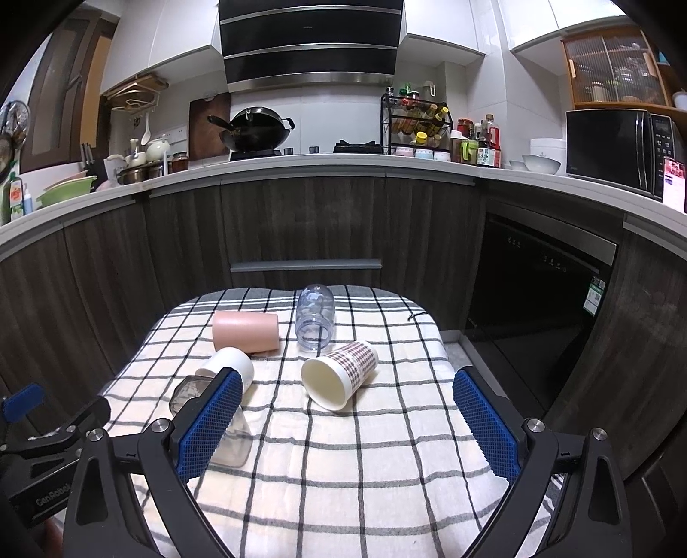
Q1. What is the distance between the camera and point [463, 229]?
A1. I'd say 36.9 inches.

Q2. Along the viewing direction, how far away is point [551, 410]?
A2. Around 20.5 inches.

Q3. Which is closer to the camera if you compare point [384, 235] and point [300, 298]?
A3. Point [300, 298] is in front.

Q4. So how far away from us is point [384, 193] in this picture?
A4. About 34.4 inches.

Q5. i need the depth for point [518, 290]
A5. Its depth is about 28.5 inches.

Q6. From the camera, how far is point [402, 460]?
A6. Depth: 9.7 inches.

